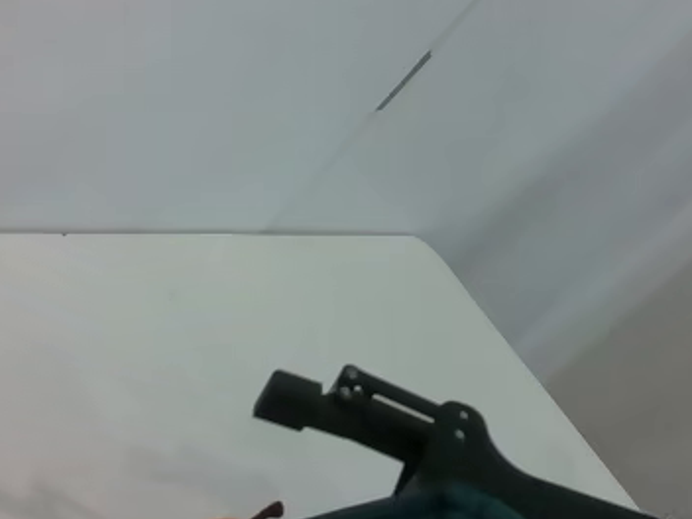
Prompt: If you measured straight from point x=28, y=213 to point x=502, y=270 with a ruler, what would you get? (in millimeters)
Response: 623mm

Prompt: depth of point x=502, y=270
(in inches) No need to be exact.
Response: That's 43in.

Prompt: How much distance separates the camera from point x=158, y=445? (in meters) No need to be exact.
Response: 0.52m, roughly.

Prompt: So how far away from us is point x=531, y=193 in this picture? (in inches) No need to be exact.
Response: Estimated at 38in.

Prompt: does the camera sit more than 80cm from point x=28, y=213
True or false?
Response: False.

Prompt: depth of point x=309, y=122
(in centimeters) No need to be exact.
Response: 64cm.

